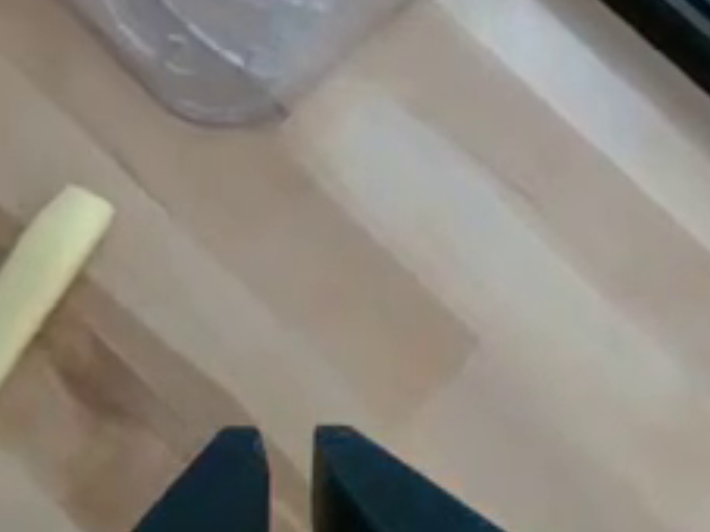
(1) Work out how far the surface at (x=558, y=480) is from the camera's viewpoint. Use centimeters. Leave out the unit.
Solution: 32.8
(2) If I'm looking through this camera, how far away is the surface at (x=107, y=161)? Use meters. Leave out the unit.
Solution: 0.320
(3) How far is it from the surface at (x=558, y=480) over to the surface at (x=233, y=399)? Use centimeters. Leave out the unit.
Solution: 10.6
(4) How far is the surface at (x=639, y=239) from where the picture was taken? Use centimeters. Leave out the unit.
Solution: 36.9
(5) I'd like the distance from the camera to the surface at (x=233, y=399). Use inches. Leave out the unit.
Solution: 12.0
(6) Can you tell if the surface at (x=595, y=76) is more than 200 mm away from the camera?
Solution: yes
